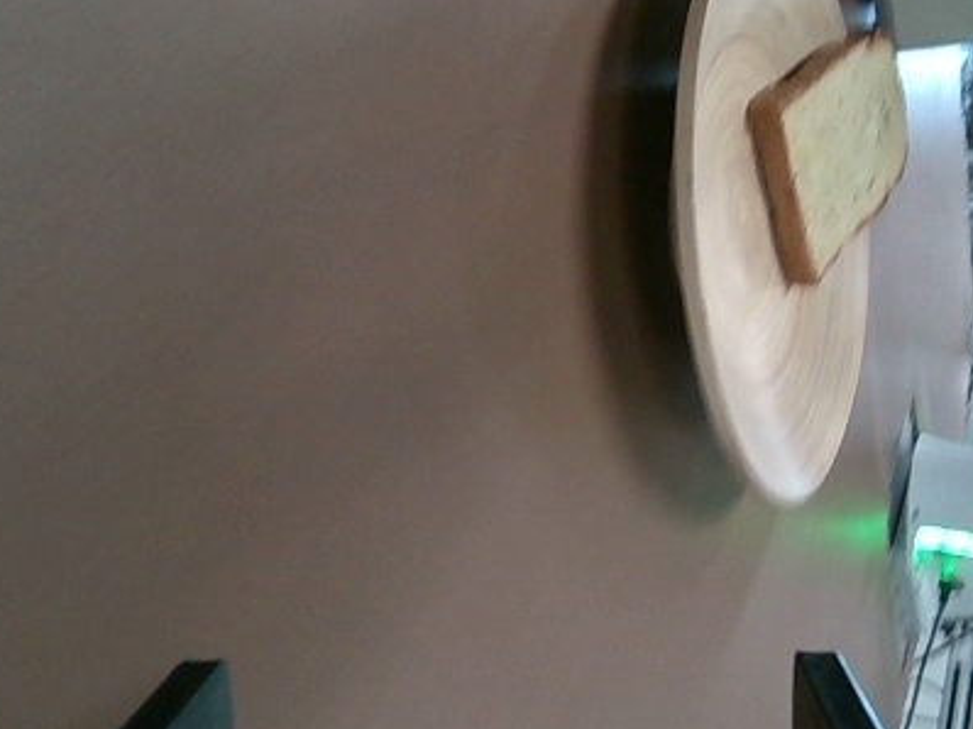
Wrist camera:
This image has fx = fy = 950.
### What is the distance between the camera and the plate near (754, 282)? [mm] Tell me briefly.
498 mm, roughly.

### Which way should I jog the tool to line it up with the plate near (754, 282), left or right? Tell me briefly.
Easy: right.

### Vertical misalignment, gripper frame, to the plate near (754, 282): how much and which way? [mm] Answer in a sentence.
Jog 51 mm up.

